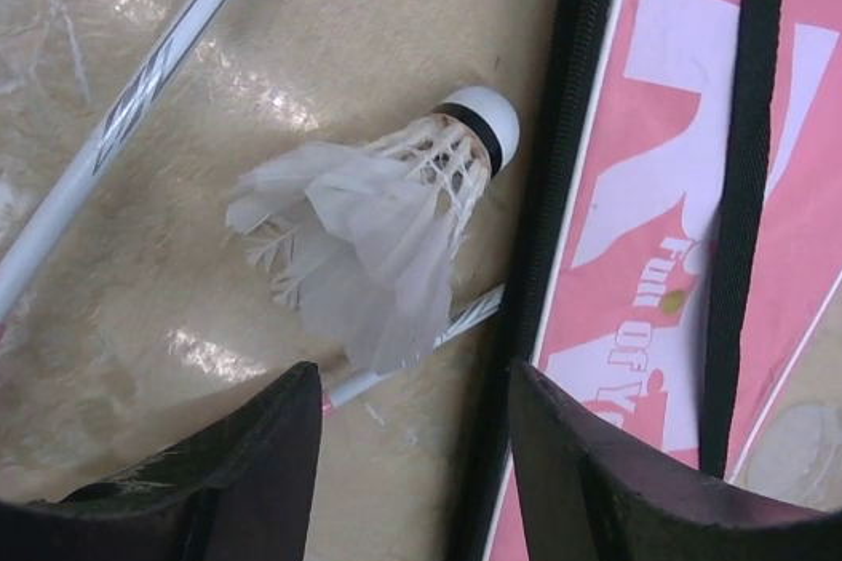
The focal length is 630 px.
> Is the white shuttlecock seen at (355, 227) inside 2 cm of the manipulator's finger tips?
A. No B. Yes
A.
